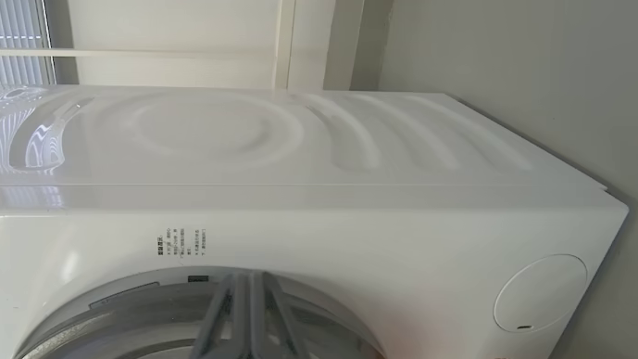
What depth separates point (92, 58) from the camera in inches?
38.77

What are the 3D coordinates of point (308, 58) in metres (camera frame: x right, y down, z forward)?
(-0.030, -0.290, 1.133)

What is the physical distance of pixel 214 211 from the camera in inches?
14.91

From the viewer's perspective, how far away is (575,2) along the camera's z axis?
584 mm

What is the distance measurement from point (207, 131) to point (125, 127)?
0.317 feet

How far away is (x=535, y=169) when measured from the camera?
1.703ft

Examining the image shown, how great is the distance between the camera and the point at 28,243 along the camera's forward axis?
1.142 ft

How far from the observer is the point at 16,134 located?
452 millimetres

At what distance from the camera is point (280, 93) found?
66.1cm

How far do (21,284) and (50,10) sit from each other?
791mm

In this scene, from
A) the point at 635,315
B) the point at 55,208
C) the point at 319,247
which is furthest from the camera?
the point at 635,315

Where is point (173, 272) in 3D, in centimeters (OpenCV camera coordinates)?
(-13.1, 8.5, 39.1)

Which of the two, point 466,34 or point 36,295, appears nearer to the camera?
point 36,295

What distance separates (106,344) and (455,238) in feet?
1.121

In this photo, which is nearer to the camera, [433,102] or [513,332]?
[513,332]

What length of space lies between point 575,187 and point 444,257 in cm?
15.0

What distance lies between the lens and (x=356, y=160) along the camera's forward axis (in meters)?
0.491
